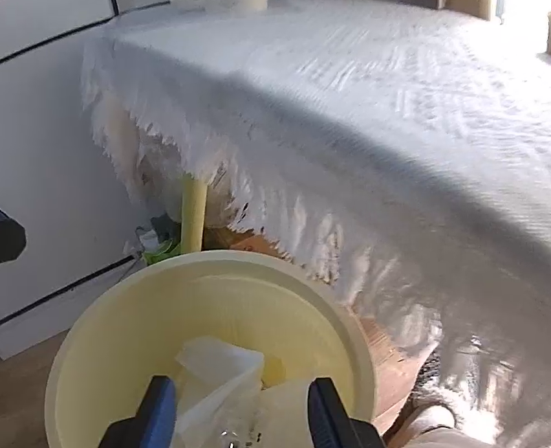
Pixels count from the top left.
(1) Along the viewing direction, how far away is the spot at (518, 318), in cm?
Solution: 14.2 cm
(2) From the camera, how far is the spot at (259, 408), in cm?
Solution: 31.9 cm
(3) The spot at (345, 193) from the spot at (518, 318), distance, in cm?
Solution: 11.4 cm
(4) What is the distance between the camera and the spot at (284, 297), in cm?
Solution: 31.7 cm
